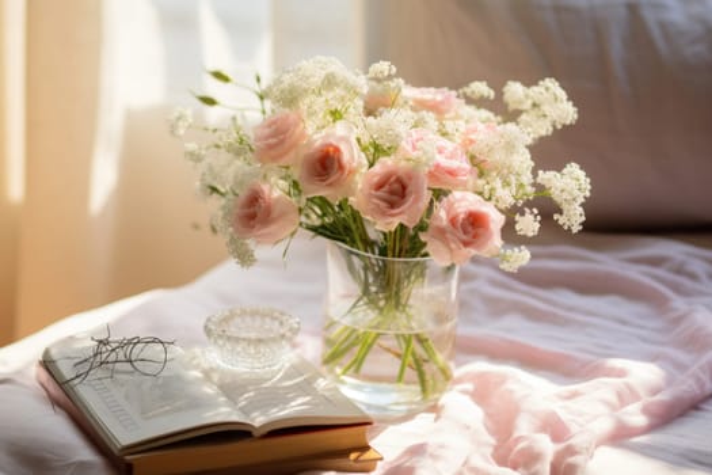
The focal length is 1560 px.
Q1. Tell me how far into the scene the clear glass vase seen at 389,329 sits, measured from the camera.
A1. About 153 centimeters

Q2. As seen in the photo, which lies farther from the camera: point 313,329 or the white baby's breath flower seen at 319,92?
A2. Point 313,329

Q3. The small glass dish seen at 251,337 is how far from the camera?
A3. About 151 centimeters

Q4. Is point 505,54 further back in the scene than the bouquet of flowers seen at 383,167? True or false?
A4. True

